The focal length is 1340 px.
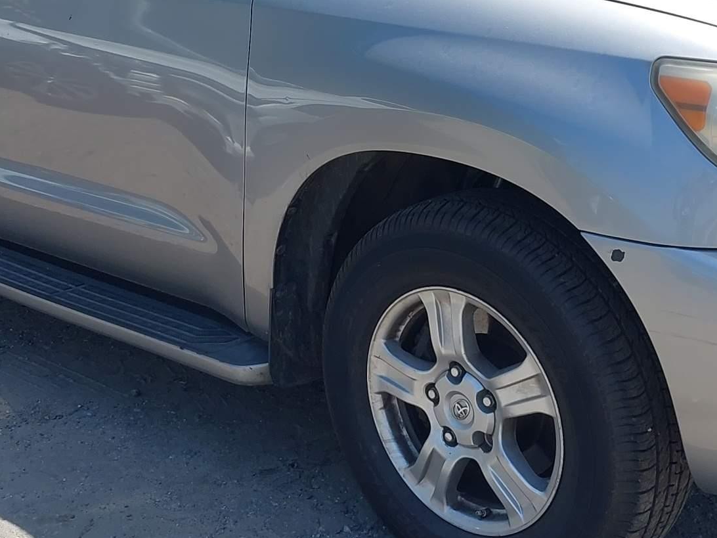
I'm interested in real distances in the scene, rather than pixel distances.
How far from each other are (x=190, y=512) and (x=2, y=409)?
918 mm

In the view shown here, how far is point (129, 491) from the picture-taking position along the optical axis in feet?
12.0

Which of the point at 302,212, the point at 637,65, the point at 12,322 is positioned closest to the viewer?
the point at 637,65

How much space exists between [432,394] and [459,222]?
44cm

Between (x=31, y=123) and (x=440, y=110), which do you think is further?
(x=31, y=123)

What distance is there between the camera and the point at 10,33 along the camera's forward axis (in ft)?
12.2

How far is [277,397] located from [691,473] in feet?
5.71

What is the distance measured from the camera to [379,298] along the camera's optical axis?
118 inches

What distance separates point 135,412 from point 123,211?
78cm

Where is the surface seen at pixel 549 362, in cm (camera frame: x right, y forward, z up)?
(38, 272, -19)

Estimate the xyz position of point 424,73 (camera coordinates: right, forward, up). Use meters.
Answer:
(0.14, 2.79, 0.41)

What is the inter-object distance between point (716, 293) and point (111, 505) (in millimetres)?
1813

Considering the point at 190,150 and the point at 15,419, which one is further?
the point at 15,419

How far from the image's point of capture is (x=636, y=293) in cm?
255

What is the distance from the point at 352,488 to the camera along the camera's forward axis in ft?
11.9

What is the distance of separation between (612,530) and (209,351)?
3.70 feet

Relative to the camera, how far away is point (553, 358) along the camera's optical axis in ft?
8.87

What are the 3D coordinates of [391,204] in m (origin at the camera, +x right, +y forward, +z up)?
(0.08, 3.29, 0.16)

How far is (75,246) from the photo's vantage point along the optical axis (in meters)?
3.86

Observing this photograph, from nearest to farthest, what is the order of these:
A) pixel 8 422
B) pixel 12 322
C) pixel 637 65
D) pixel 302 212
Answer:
pixel 637 65 → pixel 302 212 → pixel 8 422 → pixel 12 322

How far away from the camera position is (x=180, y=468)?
3.77m

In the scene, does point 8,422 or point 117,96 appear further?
point 8,422

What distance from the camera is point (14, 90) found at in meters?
3.77
